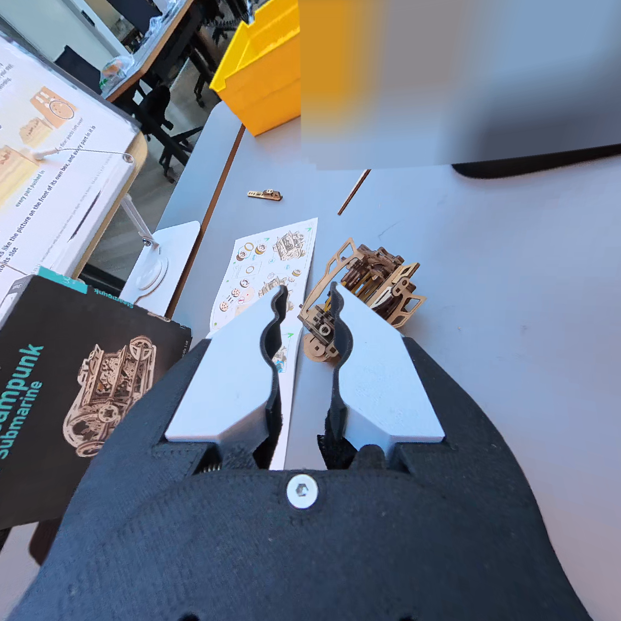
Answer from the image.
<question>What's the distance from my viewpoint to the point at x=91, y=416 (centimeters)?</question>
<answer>24.8</answer>
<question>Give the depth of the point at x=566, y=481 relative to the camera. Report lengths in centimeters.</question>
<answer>15.3</answer>
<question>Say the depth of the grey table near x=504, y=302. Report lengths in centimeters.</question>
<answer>20.4</answer>
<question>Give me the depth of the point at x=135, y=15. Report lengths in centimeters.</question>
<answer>265.4</answer>
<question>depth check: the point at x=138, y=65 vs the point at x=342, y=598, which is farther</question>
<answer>point at x=138, y=65</answer>
